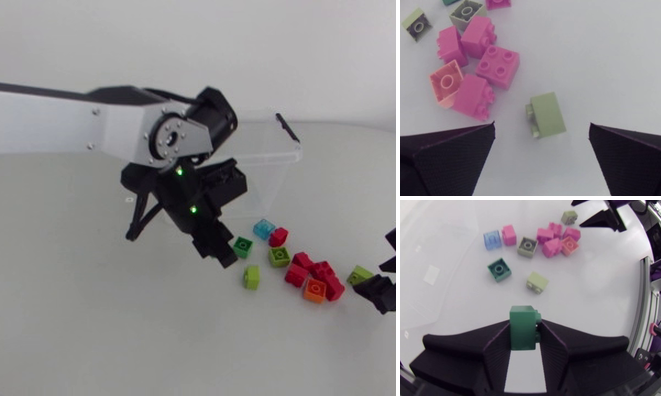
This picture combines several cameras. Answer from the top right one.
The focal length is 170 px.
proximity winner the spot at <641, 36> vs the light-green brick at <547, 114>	The light-green brick at <547, 114>.
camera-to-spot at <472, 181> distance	75 mm.
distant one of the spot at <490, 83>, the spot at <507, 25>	The spot at <507, 25>.
